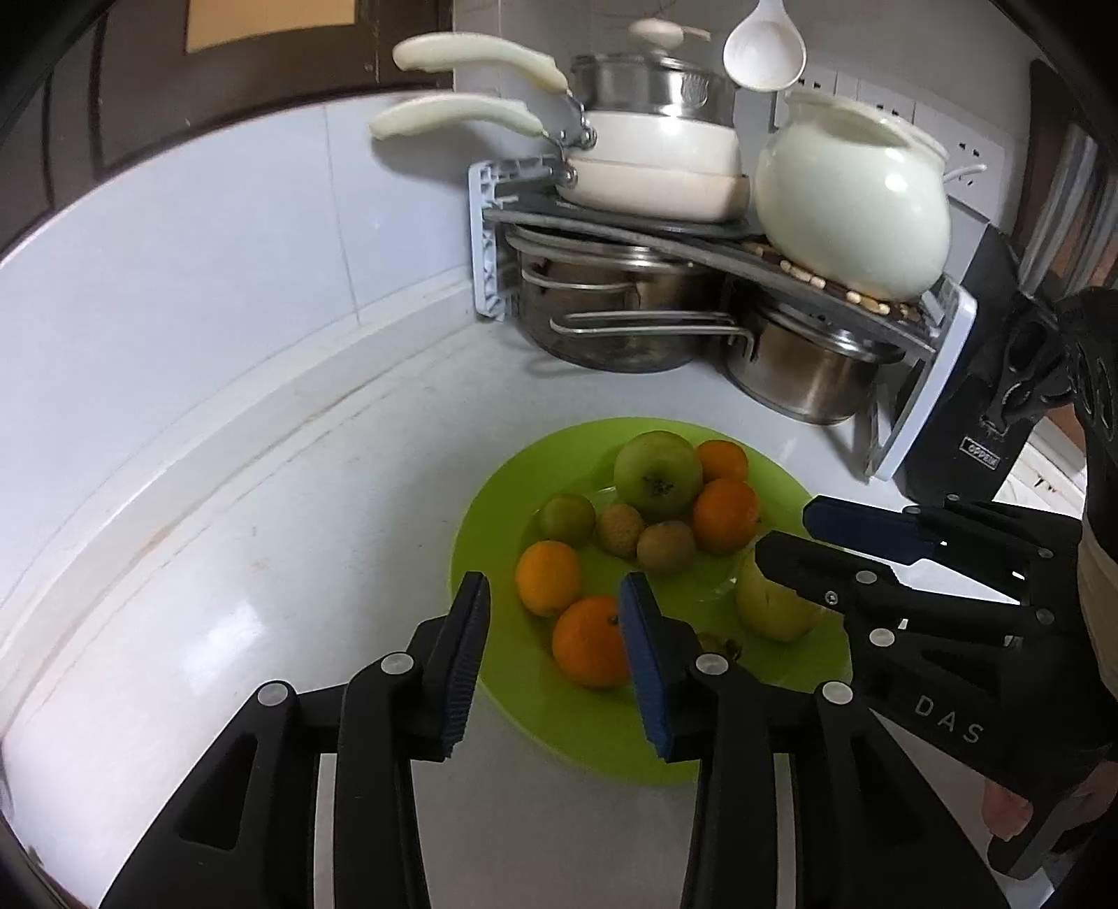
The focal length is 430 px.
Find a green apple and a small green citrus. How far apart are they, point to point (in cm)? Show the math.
Green apple: at (657, 473), depth ~ 21.8 cm
Small green citrus: at (567, 518), depth ~ 21.7 cm
Offset in the image plane ~ 5.2 cm
Depth offset = 21.8 - 21.7 = 0.1 cm
Total distance = sqrt(offset in the image plane**2 + depth offset**2) = sqrt(5.2**2 + 0.1**2) = 5.2 cm
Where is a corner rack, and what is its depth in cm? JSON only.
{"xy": [490, 238], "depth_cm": 34.4}
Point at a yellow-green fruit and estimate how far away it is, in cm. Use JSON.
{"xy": [776, 609], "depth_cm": 16.6}
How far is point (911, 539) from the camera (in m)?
0.115
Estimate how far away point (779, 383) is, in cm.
31.3
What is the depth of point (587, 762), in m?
0.139
